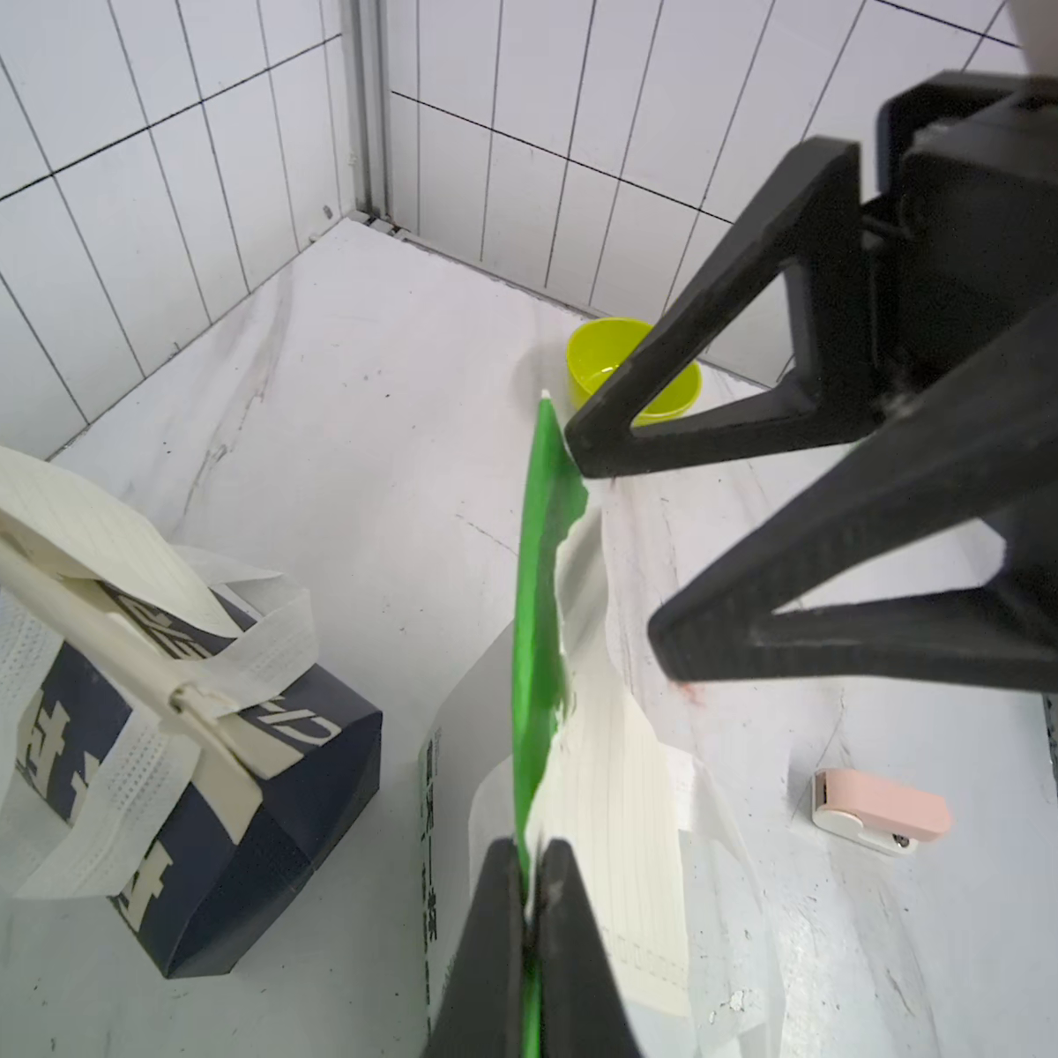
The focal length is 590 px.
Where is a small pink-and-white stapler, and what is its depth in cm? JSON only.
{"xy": [890, 817], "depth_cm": 33.0}
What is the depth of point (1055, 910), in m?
0.346
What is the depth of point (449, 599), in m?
0.392
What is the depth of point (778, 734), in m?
0.380
